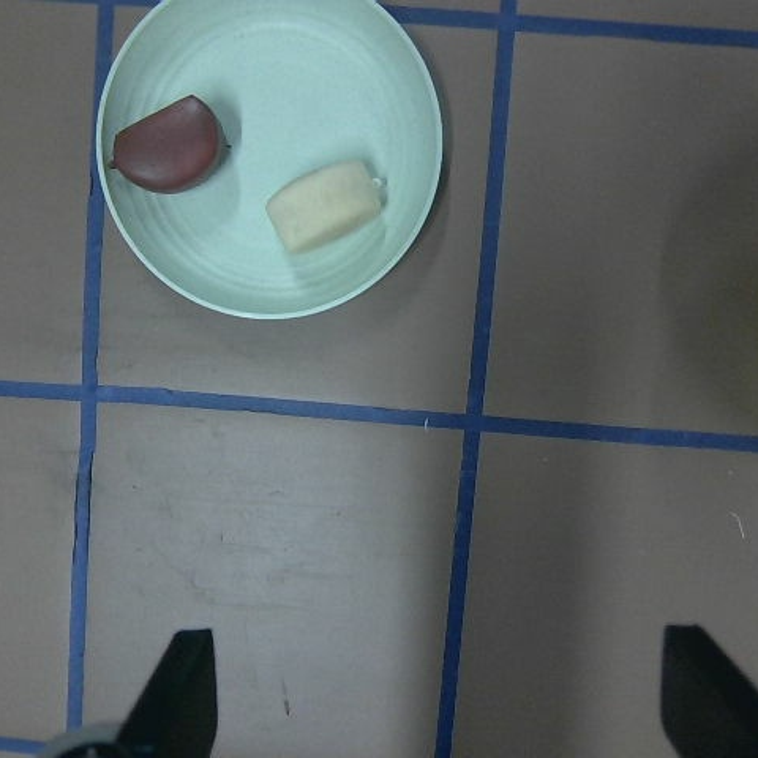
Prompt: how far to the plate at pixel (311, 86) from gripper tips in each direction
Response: 0.051 m to the left, then 0.203 m up, then 0.296 m forward

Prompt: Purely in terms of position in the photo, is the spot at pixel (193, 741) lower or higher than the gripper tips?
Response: lower

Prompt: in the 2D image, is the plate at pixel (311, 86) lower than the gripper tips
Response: no

